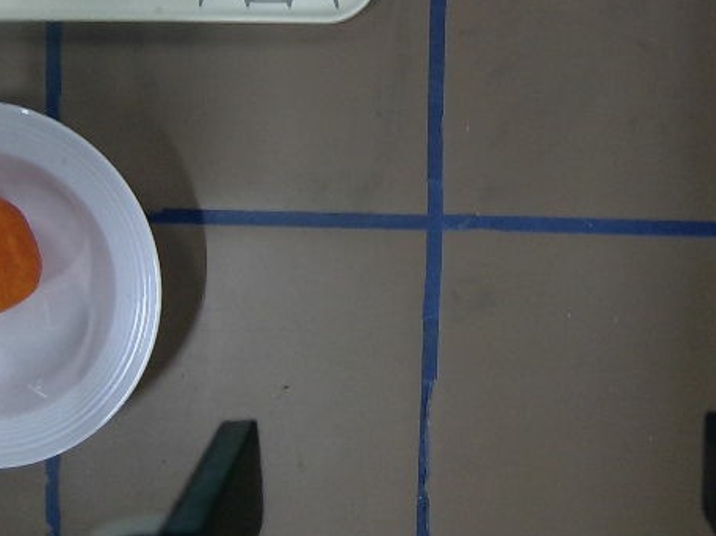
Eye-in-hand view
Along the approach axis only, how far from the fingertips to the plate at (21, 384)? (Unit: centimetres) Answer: The plate at (21, 384): 28.8 centimetres.
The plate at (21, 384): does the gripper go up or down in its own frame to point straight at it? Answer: It's down.
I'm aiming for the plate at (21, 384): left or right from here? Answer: The plate at (21, 384)? left.
